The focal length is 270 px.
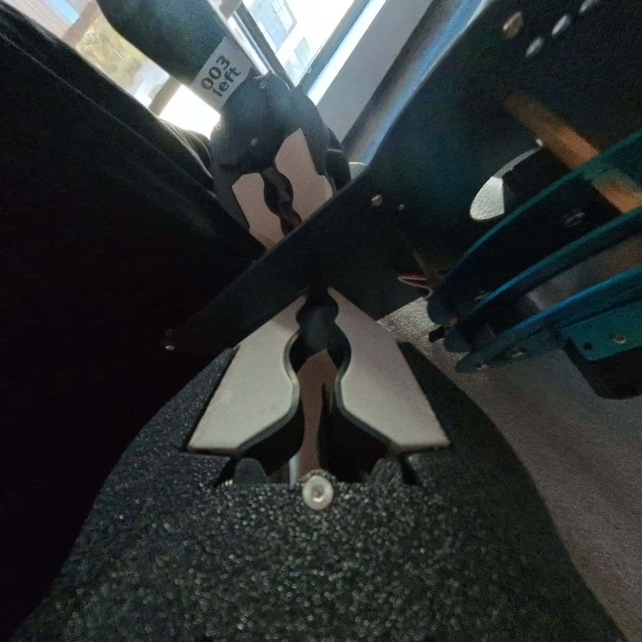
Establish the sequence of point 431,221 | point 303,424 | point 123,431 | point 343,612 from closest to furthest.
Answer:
point 343,612
point 303,424
point 431,221
point 123,431

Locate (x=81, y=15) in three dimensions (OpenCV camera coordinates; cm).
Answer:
(-104.3, -132.6, 117.1)

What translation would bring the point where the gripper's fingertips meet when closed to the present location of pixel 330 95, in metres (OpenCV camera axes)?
(0.059, -1.309, 1.430)

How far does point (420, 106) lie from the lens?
0.084 m

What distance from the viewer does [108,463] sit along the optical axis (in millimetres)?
234

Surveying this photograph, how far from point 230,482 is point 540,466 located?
15.7 cm

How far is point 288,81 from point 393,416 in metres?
2.250

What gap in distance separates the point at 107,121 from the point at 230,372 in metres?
0.276

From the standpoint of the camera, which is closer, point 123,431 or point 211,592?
point 211,592

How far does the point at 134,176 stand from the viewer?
0.245m

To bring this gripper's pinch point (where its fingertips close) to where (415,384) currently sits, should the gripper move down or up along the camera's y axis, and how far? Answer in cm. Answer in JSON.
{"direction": "down", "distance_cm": 3.4}

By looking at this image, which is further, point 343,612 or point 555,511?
point 555,511

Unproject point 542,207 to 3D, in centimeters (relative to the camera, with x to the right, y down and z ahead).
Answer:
(6.3, -3.3, 7.7)

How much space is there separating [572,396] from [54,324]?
0.339m

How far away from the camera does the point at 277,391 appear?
7.8cm

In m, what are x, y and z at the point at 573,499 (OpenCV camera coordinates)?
(0.118, 0.084, 0.126)

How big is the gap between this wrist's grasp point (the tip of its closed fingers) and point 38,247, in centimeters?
20.9

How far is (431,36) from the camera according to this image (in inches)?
69.34

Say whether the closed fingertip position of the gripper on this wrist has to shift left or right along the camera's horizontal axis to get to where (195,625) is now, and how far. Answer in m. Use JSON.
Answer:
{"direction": "left", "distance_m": 0.017}

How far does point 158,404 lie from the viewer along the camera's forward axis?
0.272 meters

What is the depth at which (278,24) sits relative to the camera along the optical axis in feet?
5.211

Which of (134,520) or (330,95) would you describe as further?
(330,95)

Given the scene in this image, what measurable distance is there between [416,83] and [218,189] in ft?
6.833

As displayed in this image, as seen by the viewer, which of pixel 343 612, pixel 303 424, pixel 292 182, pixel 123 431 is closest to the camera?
pixel 343 612

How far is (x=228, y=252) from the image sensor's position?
13.62 inches

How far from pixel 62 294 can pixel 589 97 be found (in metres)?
0.311

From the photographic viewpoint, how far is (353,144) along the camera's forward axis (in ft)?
5.804
